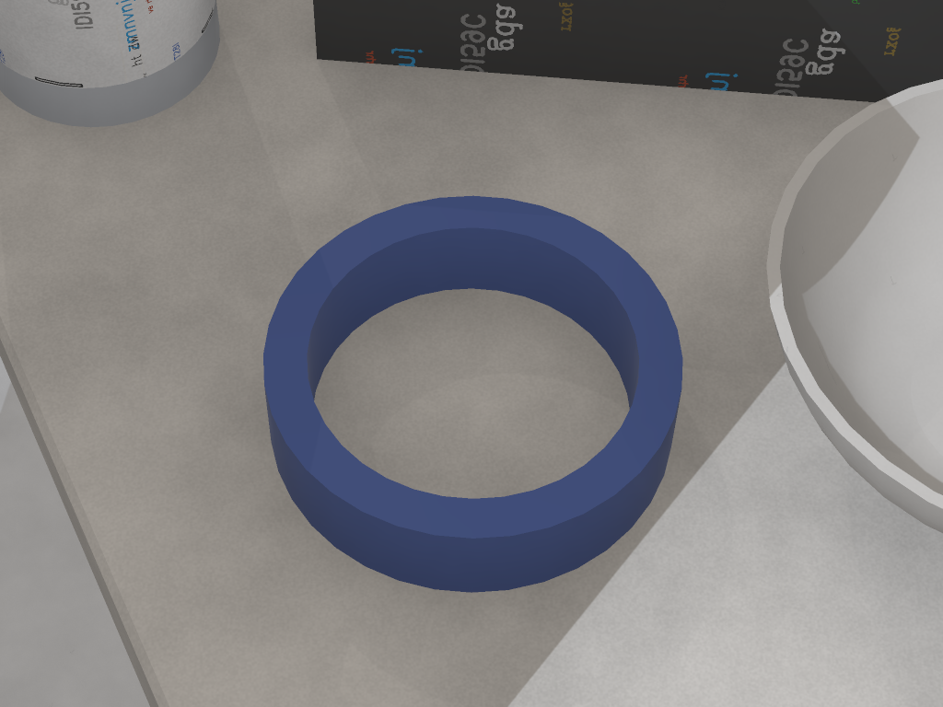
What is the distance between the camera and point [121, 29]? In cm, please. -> 49.8 cm, roughly.
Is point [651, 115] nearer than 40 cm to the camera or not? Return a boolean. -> False
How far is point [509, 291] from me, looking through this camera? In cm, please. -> Depth: 49.3 cm.
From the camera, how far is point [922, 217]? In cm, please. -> It's roughly 48.7 cm from the lens.
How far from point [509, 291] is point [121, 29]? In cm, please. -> My estimate is 11.8 cm.
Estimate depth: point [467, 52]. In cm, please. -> Depth: 53.1 cm.
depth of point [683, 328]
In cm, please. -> About 48.9 cm.
